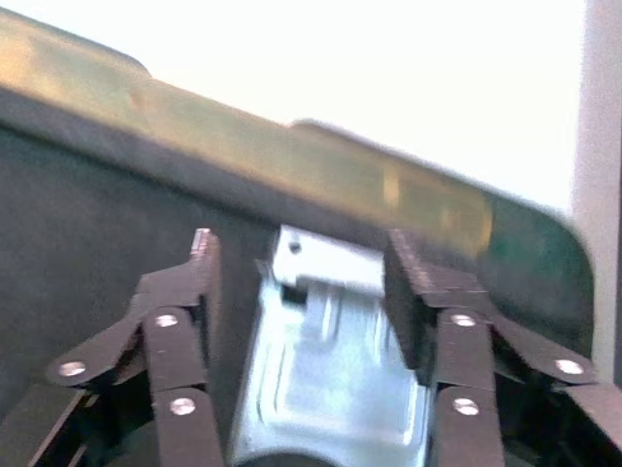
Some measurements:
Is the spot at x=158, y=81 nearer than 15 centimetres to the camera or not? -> No.
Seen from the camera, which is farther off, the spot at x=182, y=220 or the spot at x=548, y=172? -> The spot at x=548, y=172.
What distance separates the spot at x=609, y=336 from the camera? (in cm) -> 37.9 centimetres.
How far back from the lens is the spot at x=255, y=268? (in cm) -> 28.1 centimetres.
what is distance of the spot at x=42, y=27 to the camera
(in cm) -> 28.8 centimetres.
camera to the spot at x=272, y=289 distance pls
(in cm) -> 28.1 centimetres.
